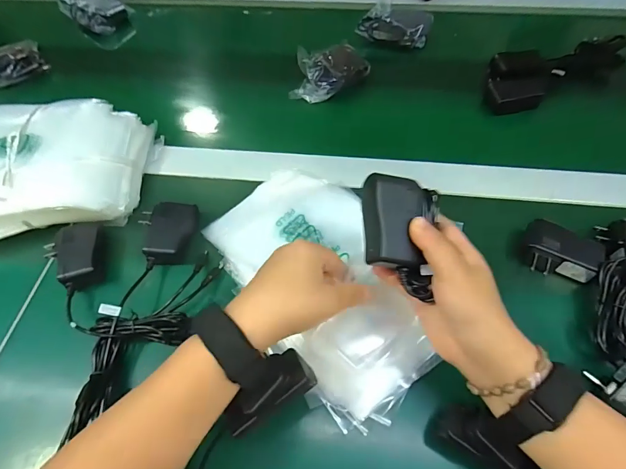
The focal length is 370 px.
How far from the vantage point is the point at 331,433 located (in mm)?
308

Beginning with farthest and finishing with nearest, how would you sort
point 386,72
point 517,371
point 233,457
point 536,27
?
point 536,27 > point 386,72 > point 233,457 > point 517,371

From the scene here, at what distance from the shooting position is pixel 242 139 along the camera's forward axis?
270.9 cm

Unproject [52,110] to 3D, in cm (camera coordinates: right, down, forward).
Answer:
(-31.9, -15.2, 46.0)

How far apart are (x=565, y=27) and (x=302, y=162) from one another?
2.954ft

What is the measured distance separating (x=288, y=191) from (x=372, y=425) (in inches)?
10.26

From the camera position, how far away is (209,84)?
265.1 cm

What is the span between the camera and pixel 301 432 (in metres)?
0.305

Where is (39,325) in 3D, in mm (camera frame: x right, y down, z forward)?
(-287, 95, 390)

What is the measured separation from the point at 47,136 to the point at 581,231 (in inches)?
24.18

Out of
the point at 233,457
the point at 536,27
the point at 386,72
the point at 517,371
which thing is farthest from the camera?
the point at 536,27

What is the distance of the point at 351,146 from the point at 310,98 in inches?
5.33

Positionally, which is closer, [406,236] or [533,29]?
[406,236]

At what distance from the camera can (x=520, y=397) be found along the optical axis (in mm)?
242

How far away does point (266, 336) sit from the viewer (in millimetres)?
246

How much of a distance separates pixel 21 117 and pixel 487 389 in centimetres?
56.7

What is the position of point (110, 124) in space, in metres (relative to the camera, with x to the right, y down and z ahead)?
(-0.247, -0.134, 0.457)

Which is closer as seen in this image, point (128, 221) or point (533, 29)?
point (128, 221)

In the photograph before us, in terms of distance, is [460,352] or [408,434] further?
[408,434]

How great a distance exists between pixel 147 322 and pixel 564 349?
39.9 cm

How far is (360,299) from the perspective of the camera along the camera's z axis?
0.305 metres

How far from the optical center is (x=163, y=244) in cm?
40.0

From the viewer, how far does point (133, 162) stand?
469mm
